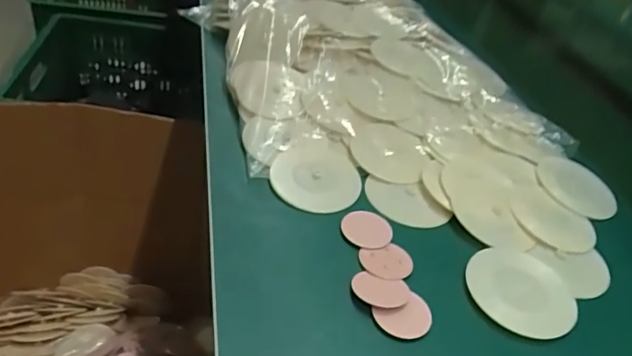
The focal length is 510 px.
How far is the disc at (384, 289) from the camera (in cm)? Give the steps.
Edges: (351, 284), (409, 298)
Physical span ≈ 4.5 cm
Span in pixels = √((409 − 351)² + (298 − 284)²) = 60 px
Distance from the camera = focal length × physical span ÷ span in pixels = 510 × 4.5 ÷ 60 = 38.2 cm
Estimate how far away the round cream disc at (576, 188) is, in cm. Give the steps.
Edges: (538, 161), (616, 212)
Physical span ≈ 9.7 cm
Span in pixels = √((616 − 538)² + (212 − 161)²) = 93 px
Distance from the camera = focal length × physical span ÷ span in pixels = 510 × 9.7 ÷ 93 = 53.2 cm
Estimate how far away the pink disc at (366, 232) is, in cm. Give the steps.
Edges: (340, 228), (392, 228)
Physical span ≈ 4.4 cm
Span in pixels = 392 − 340 = 52 px
Distance from the camera = focal length × physical span ÷ span in pixels = 510 × 4.4 ÷ 52 = 43.2 cm
